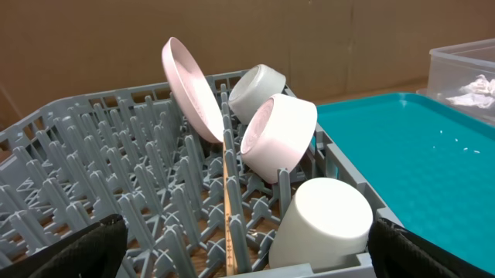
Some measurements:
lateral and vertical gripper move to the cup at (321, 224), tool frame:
Right: 4.9 cm, then down: 5.1 cm.
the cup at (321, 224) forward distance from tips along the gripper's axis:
5.3 cm.
